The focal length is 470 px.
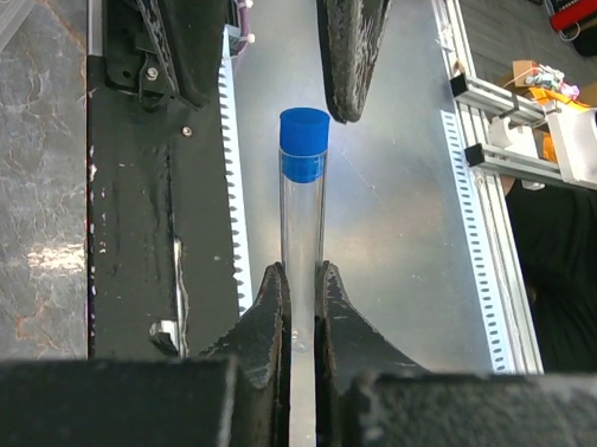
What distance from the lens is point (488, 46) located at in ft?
8.643

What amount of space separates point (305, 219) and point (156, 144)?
0.936ft

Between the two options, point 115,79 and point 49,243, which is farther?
point 115,79

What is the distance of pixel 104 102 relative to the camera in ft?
1.188

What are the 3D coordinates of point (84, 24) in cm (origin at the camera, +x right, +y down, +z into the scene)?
(-17.1, -16.0, 36.9)

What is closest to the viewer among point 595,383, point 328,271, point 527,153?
point 595,383

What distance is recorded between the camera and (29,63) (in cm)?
33.6

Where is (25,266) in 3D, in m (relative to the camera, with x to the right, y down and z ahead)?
(-0.177, 0.028, 0.304)

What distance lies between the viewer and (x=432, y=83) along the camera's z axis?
65.6 cm

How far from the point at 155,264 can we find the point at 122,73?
154mm

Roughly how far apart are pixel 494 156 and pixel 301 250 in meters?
0.612

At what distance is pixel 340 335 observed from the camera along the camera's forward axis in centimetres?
8.7

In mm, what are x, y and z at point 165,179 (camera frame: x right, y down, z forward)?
(-107, -36, 376)

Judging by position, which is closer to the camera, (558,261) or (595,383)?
(595,383)

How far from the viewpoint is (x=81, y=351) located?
1.022 ft

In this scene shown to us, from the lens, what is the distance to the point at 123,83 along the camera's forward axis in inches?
14.44

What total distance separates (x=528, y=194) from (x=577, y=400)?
3.172 ft

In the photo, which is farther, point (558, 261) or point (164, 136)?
point (558, 261)

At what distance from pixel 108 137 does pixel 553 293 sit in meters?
0.894

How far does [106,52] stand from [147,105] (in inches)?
2.00

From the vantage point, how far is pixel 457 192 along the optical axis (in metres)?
0.624

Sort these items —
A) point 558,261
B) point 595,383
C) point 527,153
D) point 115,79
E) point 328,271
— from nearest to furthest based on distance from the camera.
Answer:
point 595,383 < point 328,271 < point 115,79 < point 527,153 < point 558,261

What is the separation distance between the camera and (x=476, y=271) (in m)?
0.604
